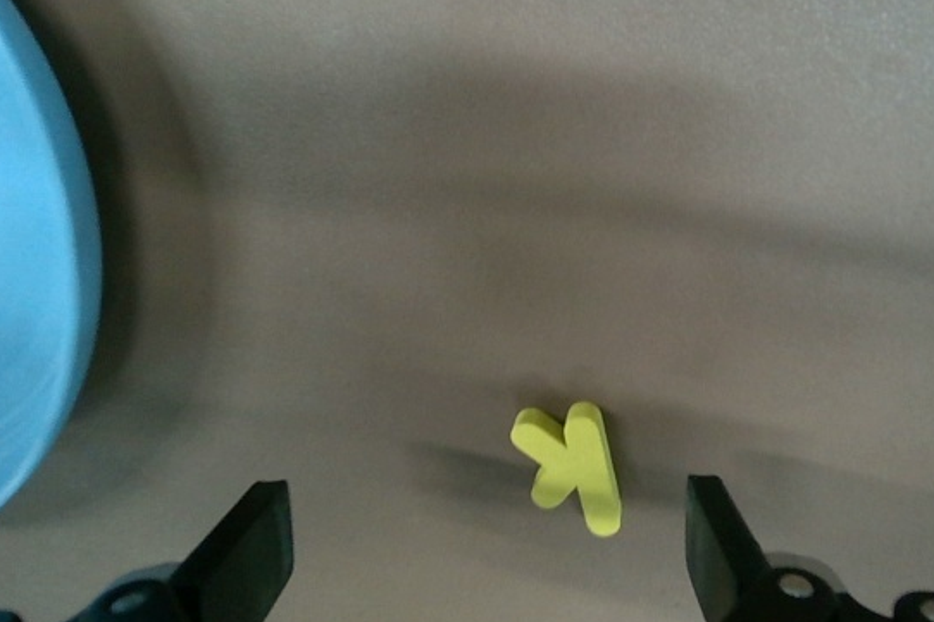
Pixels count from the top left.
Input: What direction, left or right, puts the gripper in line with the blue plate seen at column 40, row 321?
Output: left
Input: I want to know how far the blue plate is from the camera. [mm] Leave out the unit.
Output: 176
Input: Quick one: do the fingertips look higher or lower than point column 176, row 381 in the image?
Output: lower
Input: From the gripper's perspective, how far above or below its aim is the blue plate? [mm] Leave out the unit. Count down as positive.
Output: -39
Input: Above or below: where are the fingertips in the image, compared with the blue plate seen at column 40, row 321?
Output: below
